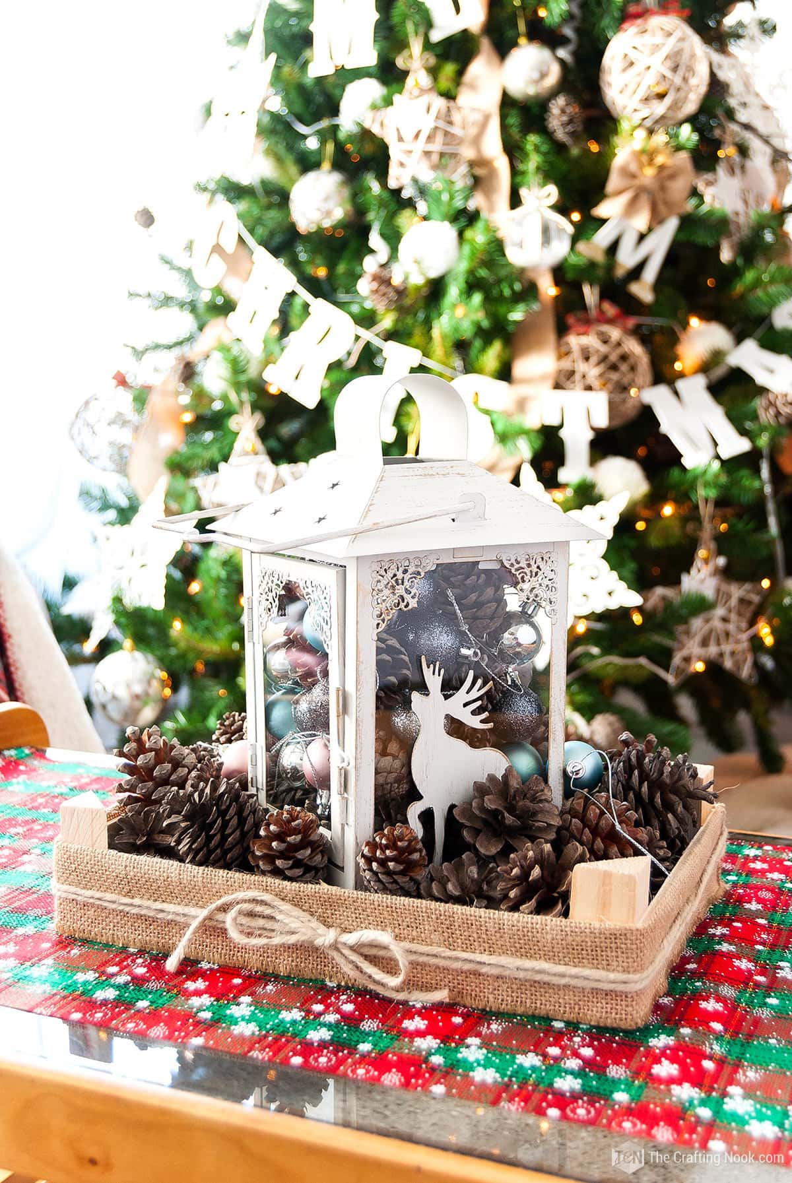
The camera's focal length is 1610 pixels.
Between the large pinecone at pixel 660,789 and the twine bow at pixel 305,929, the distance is 22.9 cm.
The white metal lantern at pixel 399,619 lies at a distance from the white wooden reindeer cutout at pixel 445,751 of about 7.8 cm.
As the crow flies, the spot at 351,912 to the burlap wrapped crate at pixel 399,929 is 2.9 cm.
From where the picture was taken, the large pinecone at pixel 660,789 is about 94.0 cm away.
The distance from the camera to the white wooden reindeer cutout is 89.2 cm.
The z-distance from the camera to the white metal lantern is 89.0 cm.
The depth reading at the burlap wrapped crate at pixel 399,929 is 84.9 cm.
